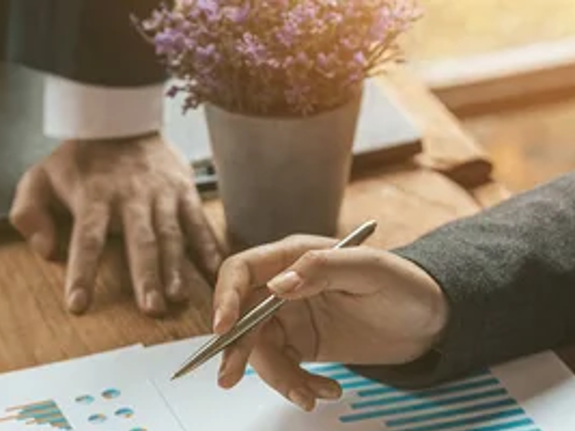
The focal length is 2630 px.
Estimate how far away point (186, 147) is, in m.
1.697
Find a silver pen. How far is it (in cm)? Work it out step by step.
Location: (261, 313)
Edges: (173, 378), (377, 223)
Size in the image = √((377 - 173)² + (378 - 223)²) = 256 px
Real size ≈ 13.6 cm
Depth = focal length × real size / size in the image = 2630 × 13.6 / 256 = 139.7 cm
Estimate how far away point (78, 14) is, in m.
1.697
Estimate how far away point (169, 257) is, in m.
1.576
